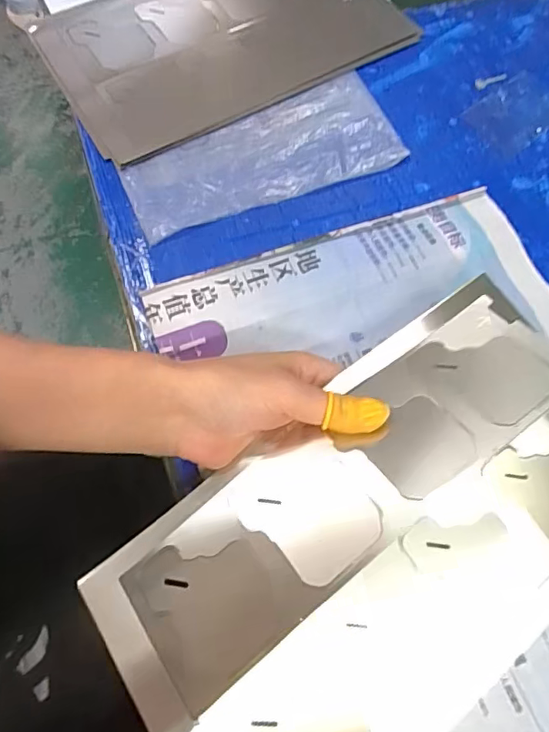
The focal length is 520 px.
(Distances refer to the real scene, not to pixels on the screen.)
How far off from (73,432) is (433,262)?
0.867ft

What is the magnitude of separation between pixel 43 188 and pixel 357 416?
4.135 ft

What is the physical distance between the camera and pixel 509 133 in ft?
1.378

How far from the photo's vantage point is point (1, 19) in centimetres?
142.5

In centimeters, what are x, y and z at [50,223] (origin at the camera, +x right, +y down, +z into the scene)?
(-54.2, -34.8, 122.8)

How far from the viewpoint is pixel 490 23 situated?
462mm

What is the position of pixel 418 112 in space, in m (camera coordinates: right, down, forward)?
(0.122, -0.216, 0.422)

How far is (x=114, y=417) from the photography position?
0.288 meters

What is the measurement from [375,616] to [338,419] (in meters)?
0.119

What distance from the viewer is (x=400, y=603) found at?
31.1cm

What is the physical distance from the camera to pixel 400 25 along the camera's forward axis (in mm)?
453

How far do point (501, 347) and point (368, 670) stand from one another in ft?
0.644

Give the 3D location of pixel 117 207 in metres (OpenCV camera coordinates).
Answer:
(-0.118, -0.120, 0.380)

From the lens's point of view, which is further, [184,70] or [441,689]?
[184,70]

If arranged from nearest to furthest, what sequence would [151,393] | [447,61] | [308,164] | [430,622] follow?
[151,393] → [430,622] → [308,164] → [447,61]

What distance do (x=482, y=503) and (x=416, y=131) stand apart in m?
0.293

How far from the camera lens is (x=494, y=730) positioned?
292 millimetres

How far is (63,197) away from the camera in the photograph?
1.255 metres

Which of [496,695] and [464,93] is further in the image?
[464,93]

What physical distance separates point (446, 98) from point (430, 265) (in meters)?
0.173

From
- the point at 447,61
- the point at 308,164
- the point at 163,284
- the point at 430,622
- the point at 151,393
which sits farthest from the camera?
the point at 447,61

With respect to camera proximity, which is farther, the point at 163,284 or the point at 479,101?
the point at 479,101

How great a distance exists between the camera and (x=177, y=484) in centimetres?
32.9
